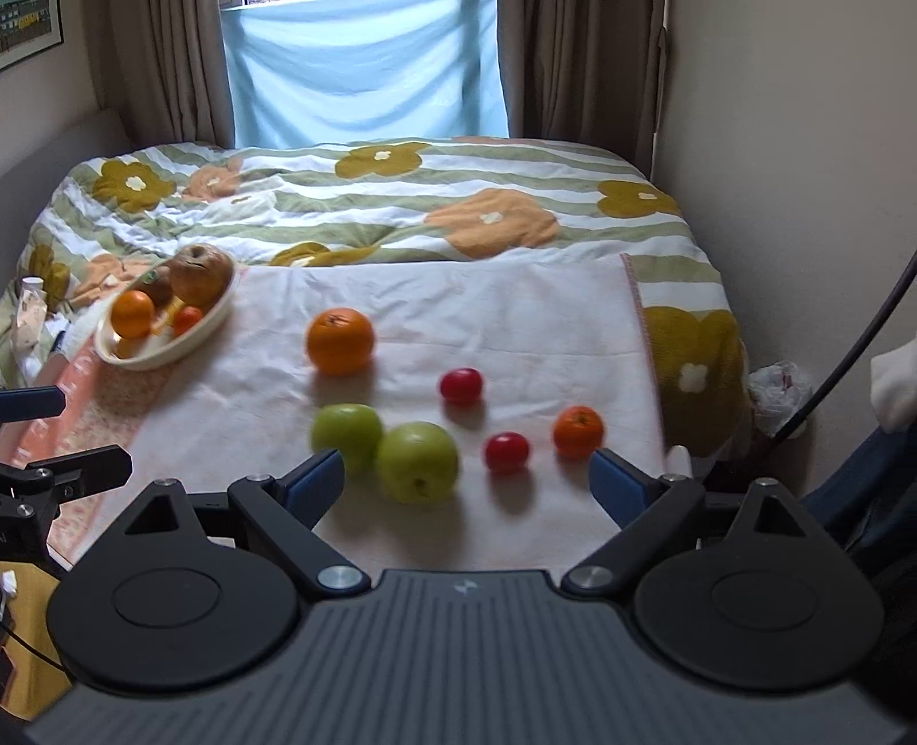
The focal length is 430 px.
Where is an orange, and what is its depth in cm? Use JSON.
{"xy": [340, 340], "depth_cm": 33.5}
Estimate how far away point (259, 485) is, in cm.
8.7
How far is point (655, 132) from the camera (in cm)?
124.1
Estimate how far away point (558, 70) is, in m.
1.196
